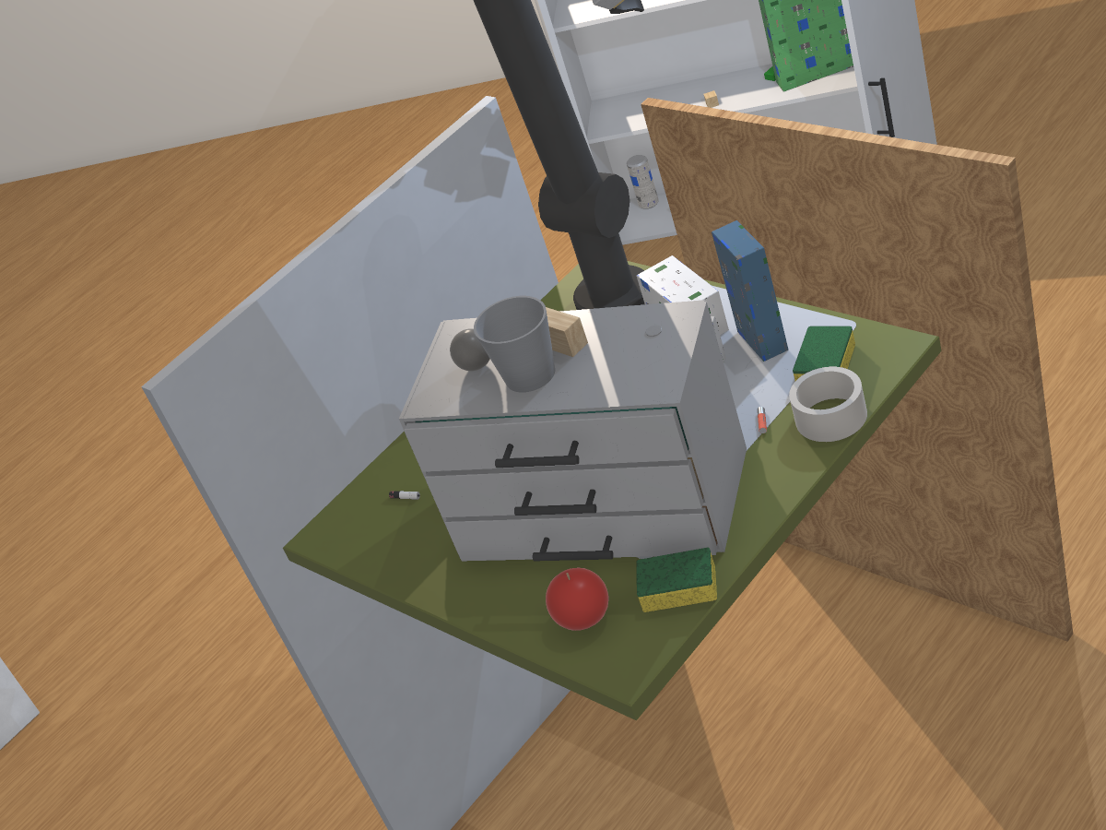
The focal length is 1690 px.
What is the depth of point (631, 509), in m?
2.069
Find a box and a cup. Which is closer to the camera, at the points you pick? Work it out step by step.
Box: pixel (750, 290), depth ≈ 228.4 cm
Cup: pixel (518, 341), depth ≈ 197.9 cm
Compare the depths: 197.9 < 228.4
Closer to the camera: cup
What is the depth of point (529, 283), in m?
2.771
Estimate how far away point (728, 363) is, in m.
2.378
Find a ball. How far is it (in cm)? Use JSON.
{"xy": [468, 351], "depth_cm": 206.9}
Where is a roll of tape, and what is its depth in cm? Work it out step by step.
Position in the image: (832, 418)
Opposite edges: (793, 411), (863, 396)
Size in the image = √((863 - 793)² + (411 - 396)²) = 72 px
Actual size ≈ 9.2 cm
Distance = focal length × actual size / size in the image = 1690 × 9.2 / 72 = 215.9 cm
